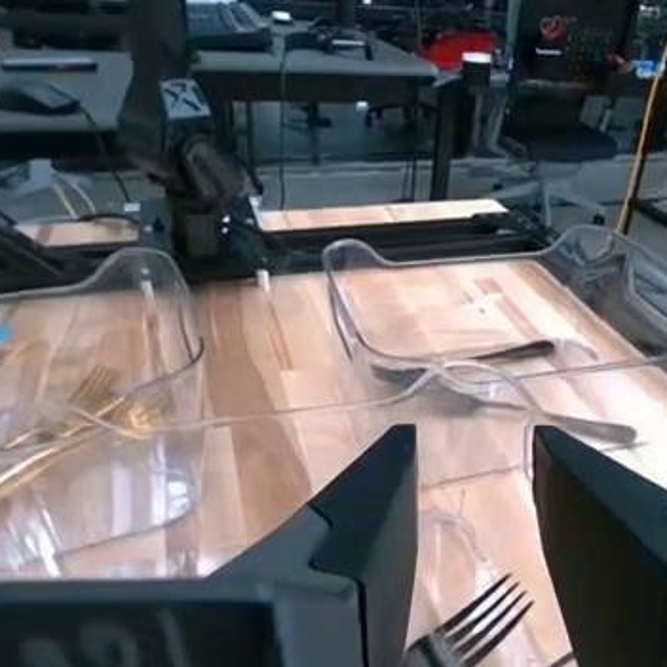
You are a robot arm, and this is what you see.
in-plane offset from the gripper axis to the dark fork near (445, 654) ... 0.1 centimeters left, then 19.2 centimeters down.
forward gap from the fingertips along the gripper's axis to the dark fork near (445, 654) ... 13.0 centimeters.
